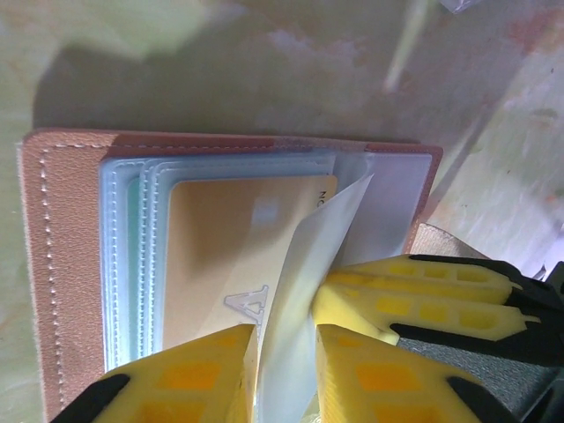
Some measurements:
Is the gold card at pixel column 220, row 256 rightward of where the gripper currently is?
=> no
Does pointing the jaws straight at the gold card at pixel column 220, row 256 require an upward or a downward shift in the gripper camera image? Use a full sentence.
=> Per the wrist feed, pointing the jaws at the gold card at pixel column 220, row 256 needs a move up.
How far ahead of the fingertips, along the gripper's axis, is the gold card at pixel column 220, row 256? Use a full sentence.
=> Depth-wise, along the approach, the gold card at pixel column 220, row 256 lies in front of the fingers by 0.7 centimetres.
